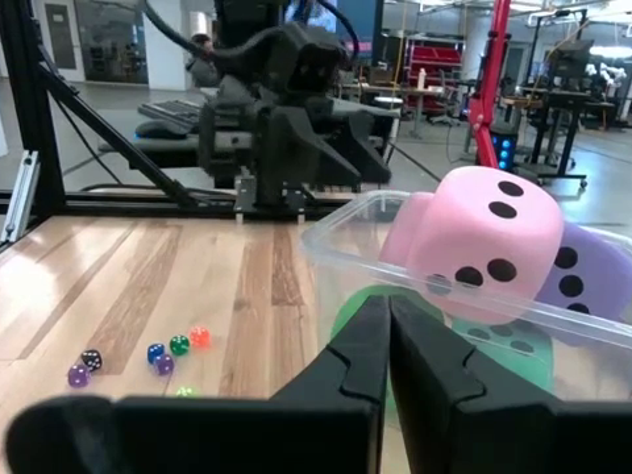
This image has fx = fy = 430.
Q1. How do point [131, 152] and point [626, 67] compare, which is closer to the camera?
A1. Point [131, 152].

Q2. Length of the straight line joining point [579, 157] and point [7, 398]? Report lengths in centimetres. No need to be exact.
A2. About 606 cm.

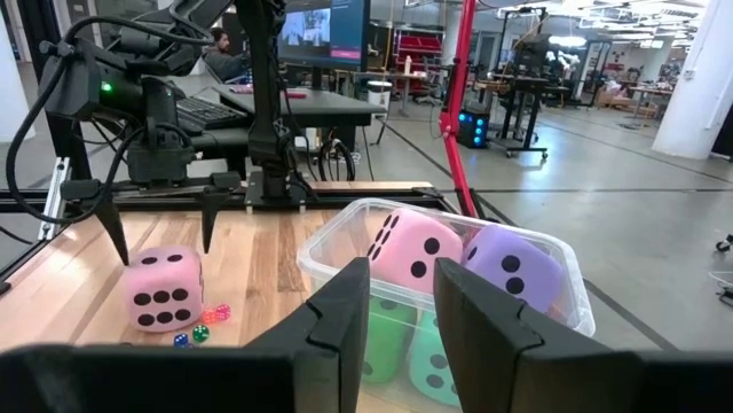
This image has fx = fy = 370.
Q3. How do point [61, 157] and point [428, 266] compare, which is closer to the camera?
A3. Point [428, 266].

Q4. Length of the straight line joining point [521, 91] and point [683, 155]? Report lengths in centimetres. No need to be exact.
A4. About 258 cm.

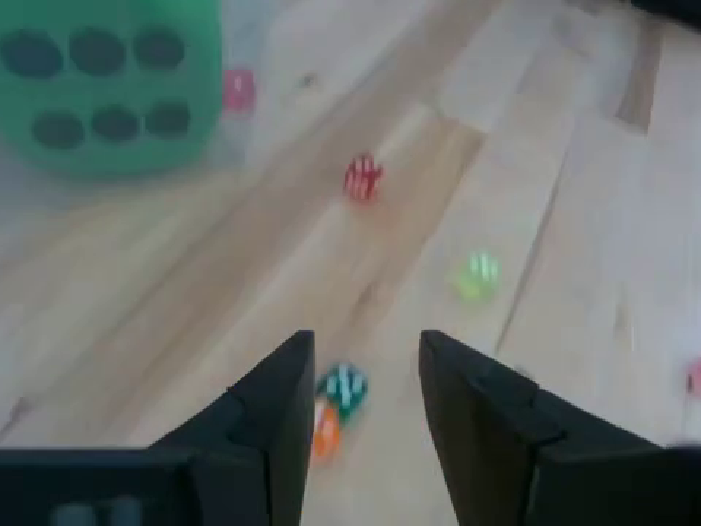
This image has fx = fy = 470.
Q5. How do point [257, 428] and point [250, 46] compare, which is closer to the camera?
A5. Point [257, 428].

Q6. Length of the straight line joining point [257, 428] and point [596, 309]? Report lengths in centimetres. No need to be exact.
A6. About 19 cm.

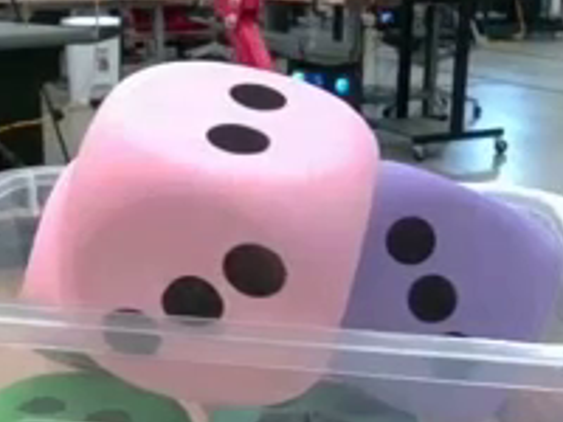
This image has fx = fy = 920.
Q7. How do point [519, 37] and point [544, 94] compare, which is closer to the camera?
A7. Point [544, 94].

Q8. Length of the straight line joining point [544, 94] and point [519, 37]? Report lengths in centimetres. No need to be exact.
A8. About 99 cm.

